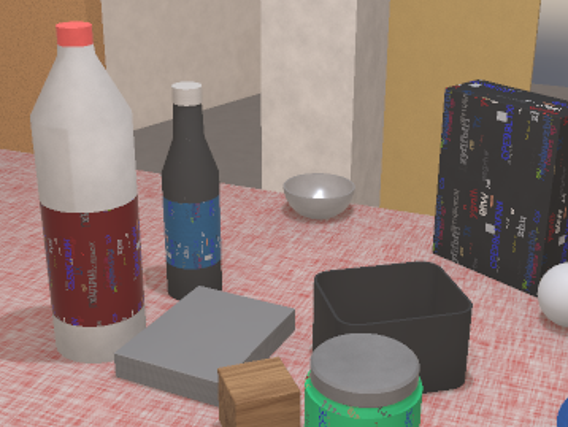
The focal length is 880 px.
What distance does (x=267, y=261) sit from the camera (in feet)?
3.44

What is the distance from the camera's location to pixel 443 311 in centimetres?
85.3

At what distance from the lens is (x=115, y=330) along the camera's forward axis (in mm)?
837

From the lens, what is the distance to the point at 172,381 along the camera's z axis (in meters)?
0.79

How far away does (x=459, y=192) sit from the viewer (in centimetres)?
101.0

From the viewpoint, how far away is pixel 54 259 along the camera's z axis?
0.81 metres

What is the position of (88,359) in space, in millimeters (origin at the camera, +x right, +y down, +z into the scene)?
(-185, 138, 842)

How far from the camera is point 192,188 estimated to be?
35.56 inches

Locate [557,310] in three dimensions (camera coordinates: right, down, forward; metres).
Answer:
(0.276, 0.098, 0.878)

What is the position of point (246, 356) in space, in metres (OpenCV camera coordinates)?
(-0.034, 0.130, 0.806)

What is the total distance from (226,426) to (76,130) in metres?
0.28

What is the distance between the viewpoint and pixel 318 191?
1.21 meters

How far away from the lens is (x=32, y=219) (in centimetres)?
115.8
